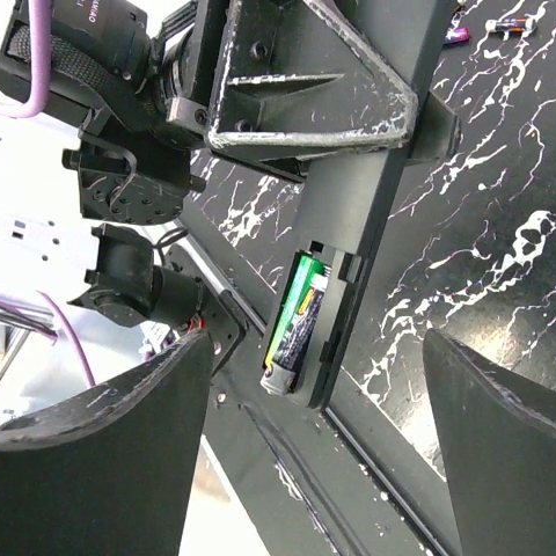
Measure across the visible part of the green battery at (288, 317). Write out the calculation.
True size: about 4.1 cm
Edges: (268, 366), (314, 260)
Size in pixels = sqrt((314 - 268)^2 + (366 - 260)^2) = 116 px
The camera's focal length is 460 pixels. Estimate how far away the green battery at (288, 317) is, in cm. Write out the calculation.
Distance from the camera = focal length * true size / size in pixels = 460 * 4.1 / 116 = 16.3 cm
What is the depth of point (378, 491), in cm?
35.4
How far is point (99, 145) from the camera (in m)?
0.259
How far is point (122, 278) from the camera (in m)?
0.431
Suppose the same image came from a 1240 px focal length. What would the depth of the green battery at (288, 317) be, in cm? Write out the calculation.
Distance from the camera = focal length * true size / size in pixels = 1240 * 4.1 / 116 = 43.8 cm
